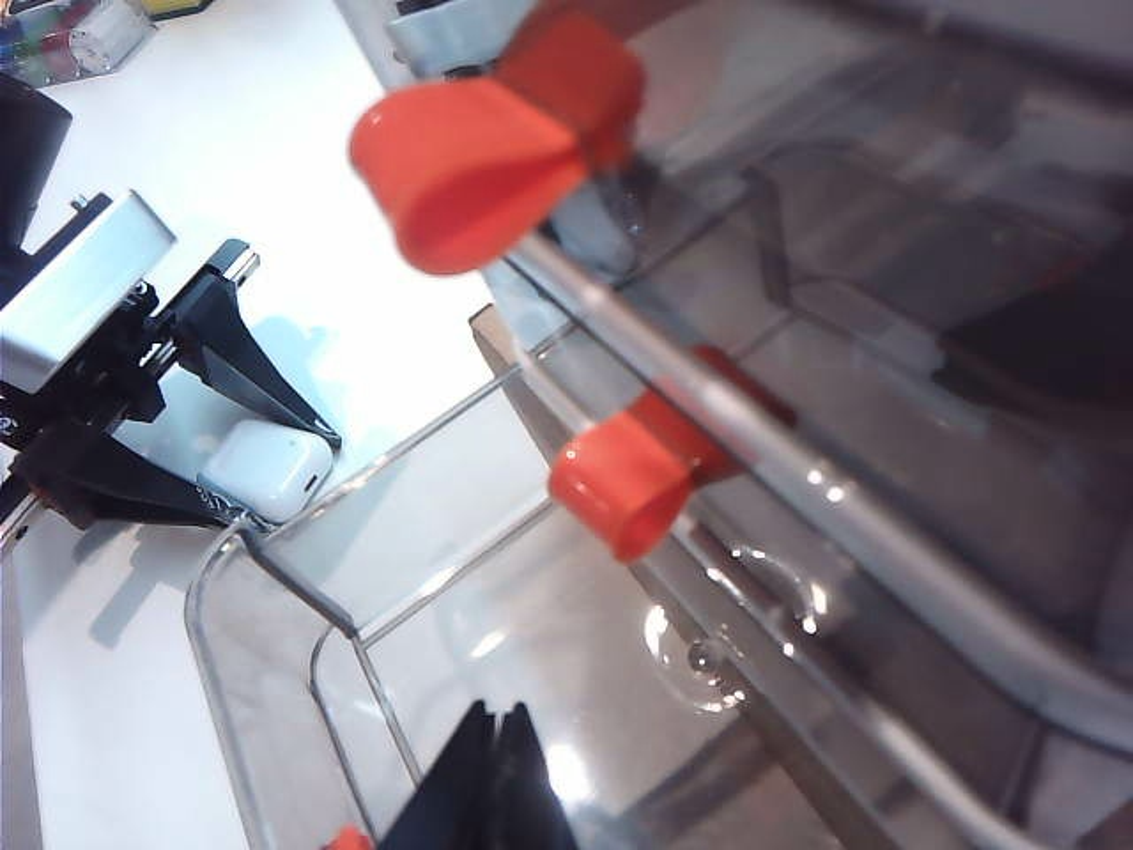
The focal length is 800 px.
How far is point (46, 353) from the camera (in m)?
0.248
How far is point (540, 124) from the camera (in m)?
0.065
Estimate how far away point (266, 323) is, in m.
0.449
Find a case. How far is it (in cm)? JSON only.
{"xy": [266, 471], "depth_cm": 34.4}
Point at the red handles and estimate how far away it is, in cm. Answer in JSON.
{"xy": [618, 471], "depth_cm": 9.7}
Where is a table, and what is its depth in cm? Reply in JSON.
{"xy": [266, 231], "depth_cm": 50.8}
